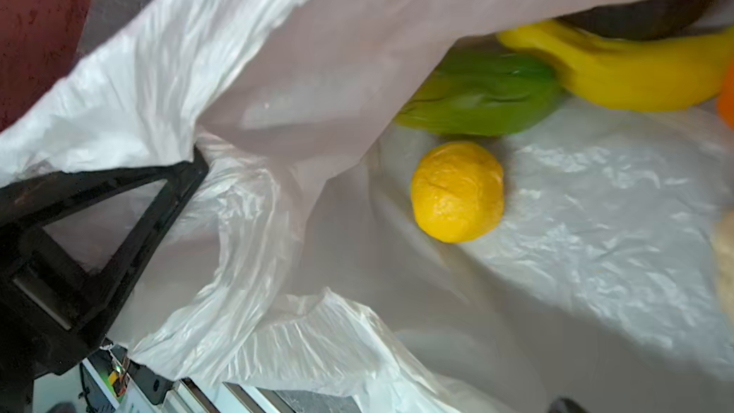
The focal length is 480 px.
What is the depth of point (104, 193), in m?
0.163
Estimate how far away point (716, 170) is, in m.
0.227
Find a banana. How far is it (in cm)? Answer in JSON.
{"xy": [626, 76], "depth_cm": 23.5}
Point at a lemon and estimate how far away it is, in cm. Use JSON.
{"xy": [456, 192], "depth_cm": 26.2}
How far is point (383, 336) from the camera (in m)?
0.233
